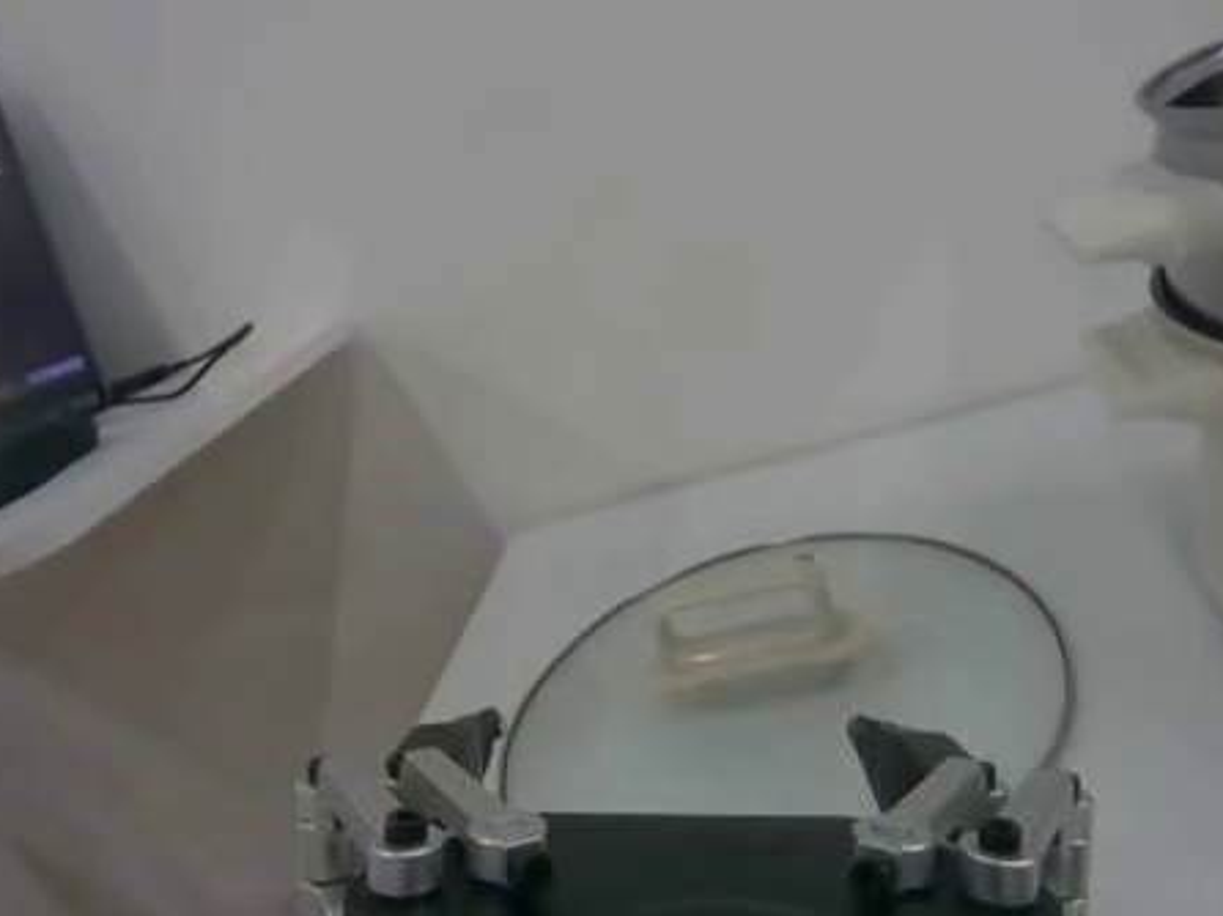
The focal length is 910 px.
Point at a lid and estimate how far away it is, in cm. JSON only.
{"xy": [684, 717], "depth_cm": 45.9}
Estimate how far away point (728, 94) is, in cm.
58.2
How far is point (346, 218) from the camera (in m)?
0.654
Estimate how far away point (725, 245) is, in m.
0.624
